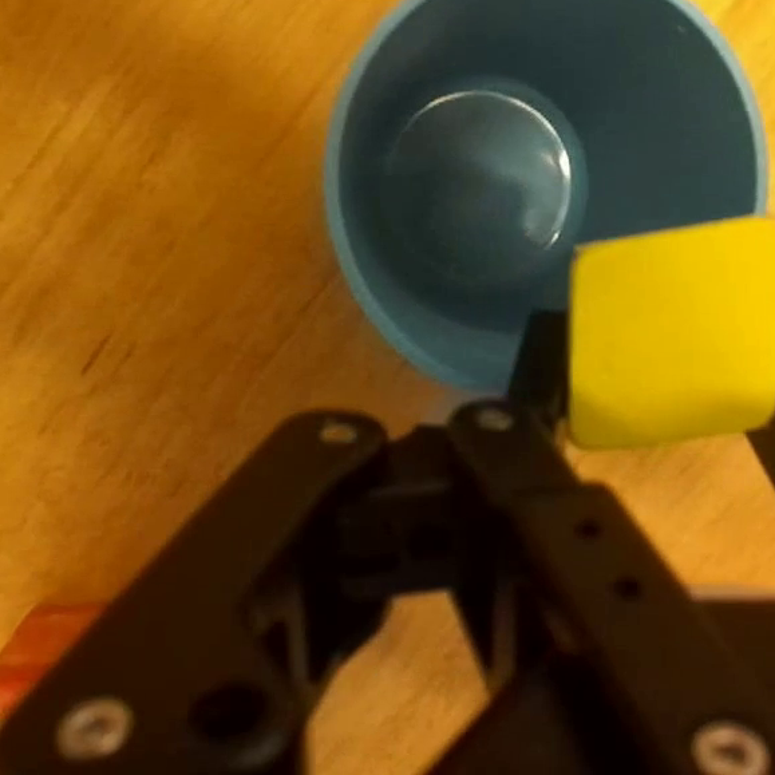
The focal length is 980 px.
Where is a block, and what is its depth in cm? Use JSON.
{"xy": [679, 332], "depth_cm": 13.7}
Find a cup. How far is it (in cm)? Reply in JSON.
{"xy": [667, 64], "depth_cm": 18.1}
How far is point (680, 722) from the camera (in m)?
0.071
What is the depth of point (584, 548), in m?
0.093
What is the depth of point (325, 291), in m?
0.249
